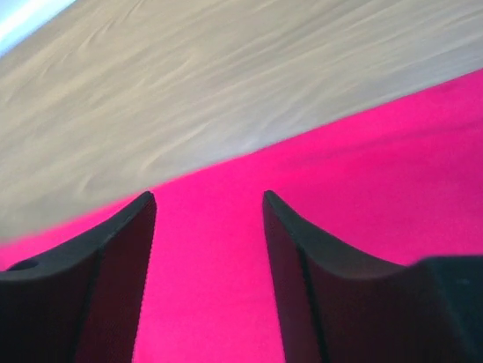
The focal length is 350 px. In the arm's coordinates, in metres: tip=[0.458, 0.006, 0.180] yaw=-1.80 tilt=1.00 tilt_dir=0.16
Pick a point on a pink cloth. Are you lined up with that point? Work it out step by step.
Pink cloth: at (398, 178)
Where the gripper would land if lowered vertically: (315, 178)
Error right in the image ~ 0.062 m
Error up in the image ~ 0.001 m
Image right, in the arm's axes = (cos(yaw), sin(yaw)) = (cos(-1.80), sin(-1.80)) = (-0.227, -0.974)
Image up, in the arm's axes = (-sin(yaw), cos(yaw)) = (0.974, -0.227)
Move = error right * image right + error up * image up = 0.062 * (-0.227, -0.974) + 0.001 * (0.974, -0.227) = (-0.013, -0.061) m
Goal = tip + move = (0.458, 0.006) + (-0.013, -0.061) = (0.445, -0.055) m
Distance to move = sqrt((-0.013)**2 + (-0.061)**2) = 0.062 m
Lined up (within 0.02 m)? 0.062 >= 0.02, so no
